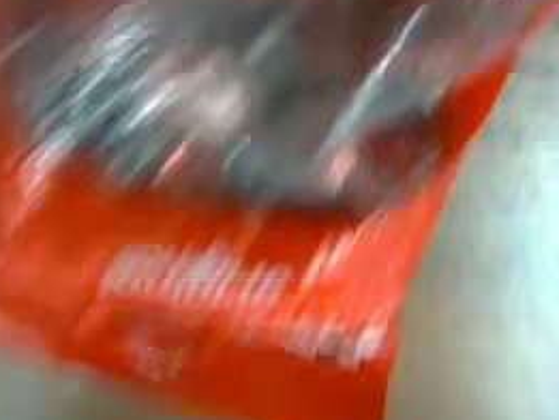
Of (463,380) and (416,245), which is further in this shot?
(463,380)

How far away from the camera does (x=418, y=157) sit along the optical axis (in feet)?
0.469

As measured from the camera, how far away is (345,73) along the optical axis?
0.441 ft

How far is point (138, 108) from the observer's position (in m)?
0.142

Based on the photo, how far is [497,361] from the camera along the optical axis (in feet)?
0.596

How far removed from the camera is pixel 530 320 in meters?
0.172

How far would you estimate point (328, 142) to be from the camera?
0.473 ft

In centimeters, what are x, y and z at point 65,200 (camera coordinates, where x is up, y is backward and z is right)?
(0.2, -15.1, -4.5)

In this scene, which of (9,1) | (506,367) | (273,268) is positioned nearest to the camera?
(9,1)

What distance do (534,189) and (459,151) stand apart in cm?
2.1

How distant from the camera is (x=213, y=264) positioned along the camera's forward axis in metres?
0.152

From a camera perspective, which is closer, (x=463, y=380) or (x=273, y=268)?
(x=273, y=268)

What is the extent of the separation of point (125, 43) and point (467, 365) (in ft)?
0.389

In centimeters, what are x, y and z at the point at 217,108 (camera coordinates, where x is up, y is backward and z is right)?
(2.1, -14.1, -1.2)

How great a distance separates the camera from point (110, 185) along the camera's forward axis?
0.151 meters

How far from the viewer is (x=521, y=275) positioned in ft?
0.535

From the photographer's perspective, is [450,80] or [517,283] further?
[517,283]

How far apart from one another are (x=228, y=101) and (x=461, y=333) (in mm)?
85

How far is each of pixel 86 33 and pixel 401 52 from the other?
0.197 ft

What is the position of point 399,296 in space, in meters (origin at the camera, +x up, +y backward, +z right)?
(-0.020, -0.160, 0.028)

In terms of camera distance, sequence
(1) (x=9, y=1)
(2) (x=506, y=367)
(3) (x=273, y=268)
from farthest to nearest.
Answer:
(2) (x=506, y=367)
(3) (x=273, y=268)
(1) (x=9, y=1)

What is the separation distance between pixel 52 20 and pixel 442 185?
85mm

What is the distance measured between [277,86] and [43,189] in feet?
0.180
